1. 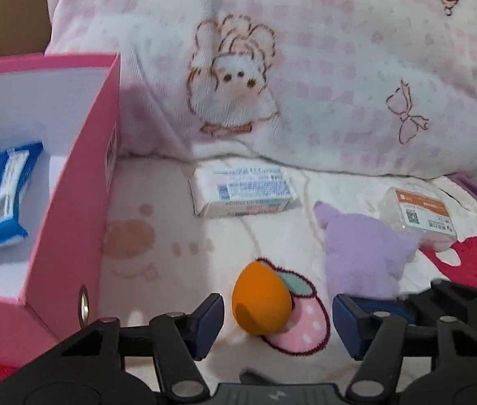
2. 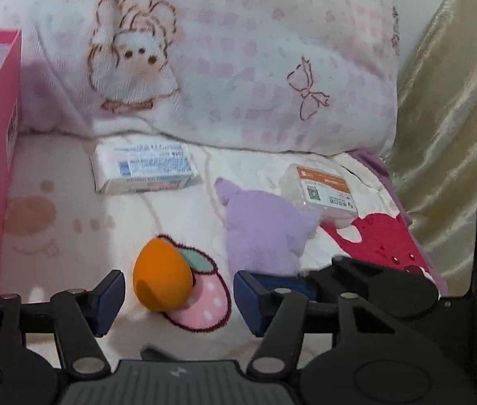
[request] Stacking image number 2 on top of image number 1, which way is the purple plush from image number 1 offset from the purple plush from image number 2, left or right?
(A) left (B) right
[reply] B
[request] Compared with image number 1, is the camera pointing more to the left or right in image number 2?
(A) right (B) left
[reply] A
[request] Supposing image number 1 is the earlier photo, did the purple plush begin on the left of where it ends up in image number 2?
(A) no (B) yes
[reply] A
